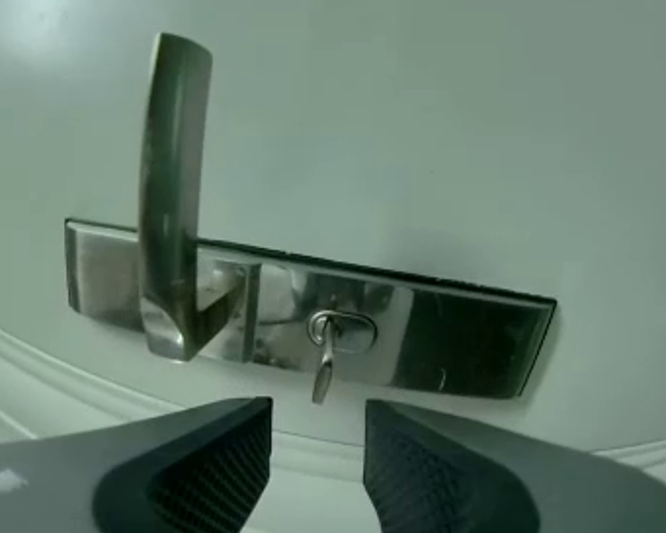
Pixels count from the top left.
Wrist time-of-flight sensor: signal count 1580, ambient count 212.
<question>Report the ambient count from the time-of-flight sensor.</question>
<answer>The ambient count is 212.</answer>
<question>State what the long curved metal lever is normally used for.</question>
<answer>It is normally pushed or turned to unlatch and open a door.</answer>
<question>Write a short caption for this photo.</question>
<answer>A gripper faces a metal handle and lock plate on a pale surface.</answer>
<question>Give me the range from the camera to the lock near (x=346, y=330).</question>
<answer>~159mm.</answer>
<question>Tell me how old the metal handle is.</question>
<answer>I can't tell the handle's age from this photo.</answer>
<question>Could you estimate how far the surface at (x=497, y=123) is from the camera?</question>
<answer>~139mm.</answer>
